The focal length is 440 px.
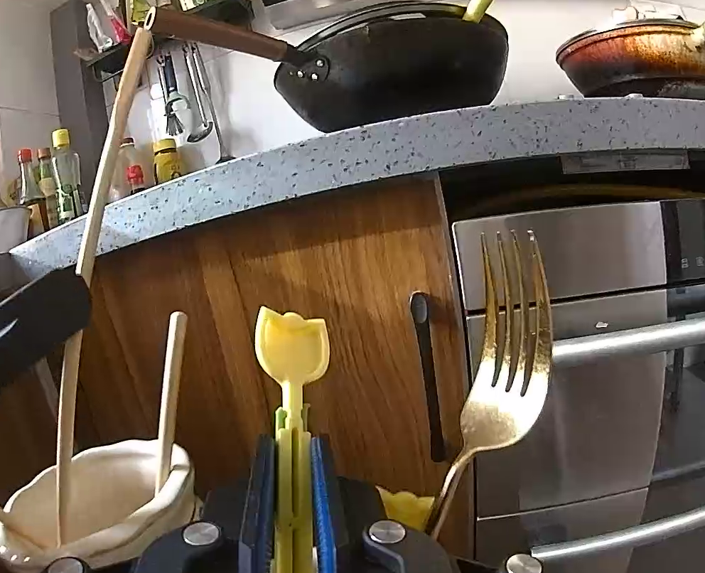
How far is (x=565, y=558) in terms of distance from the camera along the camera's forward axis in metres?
0.335

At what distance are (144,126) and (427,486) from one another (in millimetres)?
980

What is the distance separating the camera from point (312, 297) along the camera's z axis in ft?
1.211

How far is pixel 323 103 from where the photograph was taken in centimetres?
54.8

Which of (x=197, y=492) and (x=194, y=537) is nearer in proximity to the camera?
(x=194, y=537)

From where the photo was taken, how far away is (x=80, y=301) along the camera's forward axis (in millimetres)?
101

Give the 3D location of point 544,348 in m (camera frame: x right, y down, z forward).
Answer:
(0.053, 0.015, 0.111)

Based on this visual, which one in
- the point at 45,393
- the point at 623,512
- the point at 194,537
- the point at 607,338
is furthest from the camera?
the point at 45,393

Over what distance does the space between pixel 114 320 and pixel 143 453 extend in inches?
11.70

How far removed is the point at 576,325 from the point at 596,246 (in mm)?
69

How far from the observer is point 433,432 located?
1.182ft

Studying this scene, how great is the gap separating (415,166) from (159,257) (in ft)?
0.798

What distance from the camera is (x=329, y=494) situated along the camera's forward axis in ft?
0.289

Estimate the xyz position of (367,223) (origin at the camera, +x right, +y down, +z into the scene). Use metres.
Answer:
(0.013, -0.051, 0.353)

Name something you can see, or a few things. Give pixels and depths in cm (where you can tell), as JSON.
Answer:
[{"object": "cream holder", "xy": [96, 511]}, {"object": "steel oven", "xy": [650, 376], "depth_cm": 33.5}, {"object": "yellow-green plastic utensil", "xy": [293, 347], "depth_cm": 13.4}, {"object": "gold fork", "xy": [508, 340]}, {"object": "chopstick", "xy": [103, 184]}]

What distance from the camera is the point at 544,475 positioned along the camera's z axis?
1.201 ft

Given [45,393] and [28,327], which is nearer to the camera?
[28,327]

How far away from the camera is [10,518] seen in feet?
0.328
